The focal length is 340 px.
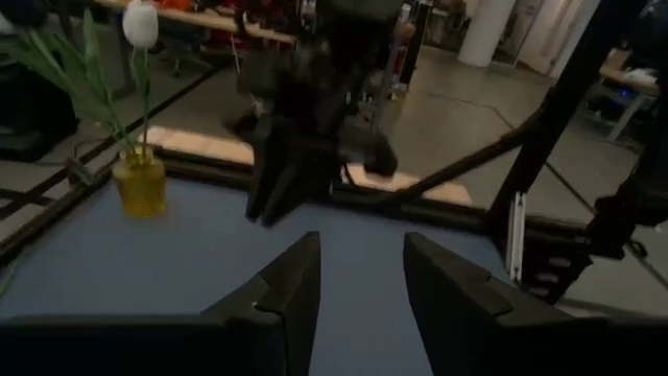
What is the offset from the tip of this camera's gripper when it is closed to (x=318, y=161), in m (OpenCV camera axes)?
(-0.025, -0.045, 0.181)

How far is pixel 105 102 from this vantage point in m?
0.42

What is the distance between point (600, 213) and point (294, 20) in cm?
242.7

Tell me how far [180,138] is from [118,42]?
2.90 metres

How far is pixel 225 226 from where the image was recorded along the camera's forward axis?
55.6 centimetres

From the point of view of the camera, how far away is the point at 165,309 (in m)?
0.41

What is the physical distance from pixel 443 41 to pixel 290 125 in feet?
19.20

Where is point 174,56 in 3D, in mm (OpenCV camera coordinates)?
(-1744, -1451, 3626)

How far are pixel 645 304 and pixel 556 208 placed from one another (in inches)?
34.44

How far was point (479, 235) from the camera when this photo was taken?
2.155ft

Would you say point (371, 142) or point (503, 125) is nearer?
point (371, 142)

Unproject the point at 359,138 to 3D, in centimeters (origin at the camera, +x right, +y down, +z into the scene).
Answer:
(1.8, -4.0, 25.7)

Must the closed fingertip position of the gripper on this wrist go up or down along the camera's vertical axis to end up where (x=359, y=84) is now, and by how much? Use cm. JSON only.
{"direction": "up", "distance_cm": 11.9}

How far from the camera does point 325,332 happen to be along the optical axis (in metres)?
0.43

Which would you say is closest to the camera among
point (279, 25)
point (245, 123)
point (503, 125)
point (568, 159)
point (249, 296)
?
point (249, 296)

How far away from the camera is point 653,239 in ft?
8.04

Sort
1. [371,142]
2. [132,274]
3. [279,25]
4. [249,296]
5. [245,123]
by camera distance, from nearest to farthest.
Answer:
[249,296] → [371,142] → [245,123] → [132,274] → [279,25]

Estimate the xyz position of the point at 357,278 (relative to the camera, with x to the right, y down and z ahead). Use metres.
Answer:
(0.032, 0.132, 0.513)

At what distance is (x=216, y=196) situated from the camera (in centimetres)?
61.4

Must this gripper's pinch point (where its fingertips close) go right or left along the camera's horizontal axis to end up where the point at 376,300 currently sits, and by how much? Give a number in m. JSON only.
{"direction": "right", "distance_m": 0.047}

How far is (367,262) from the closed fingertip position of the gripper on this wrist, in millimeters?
448

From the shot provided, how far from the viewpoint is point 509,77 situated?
541.7cm

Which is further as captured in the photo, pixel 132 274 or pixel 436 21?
pixel 436 21

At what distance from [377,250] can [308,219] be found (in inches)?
5.25

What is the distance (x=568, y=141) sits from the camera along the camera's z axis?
3946 mm

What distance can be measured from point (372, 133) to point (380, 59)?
0.310 feet

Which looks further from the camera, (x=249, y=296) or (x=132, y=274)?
(x=132, y=274)
